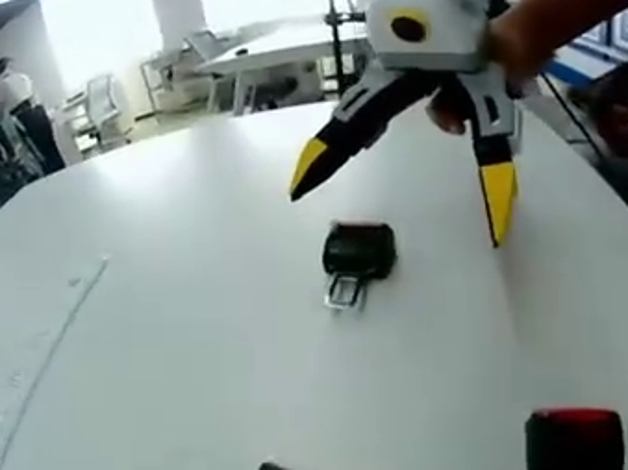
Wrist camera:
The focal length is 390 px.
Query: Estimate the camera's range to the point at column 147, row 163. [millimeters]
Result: 632 millimeters.
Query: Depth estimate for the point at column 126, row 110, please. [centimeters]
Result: 387.0 centimeters.
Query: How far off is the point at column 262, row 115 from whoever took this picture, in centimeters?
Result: 71.6 centimeters.
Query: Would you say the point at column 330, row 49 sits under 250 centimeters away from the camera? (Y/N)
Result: Y.
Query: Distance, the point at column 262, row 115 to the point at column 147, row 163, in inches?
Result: 8.9 inches.
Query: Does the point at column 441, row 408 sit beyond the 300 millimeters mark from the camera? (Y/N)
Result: N.
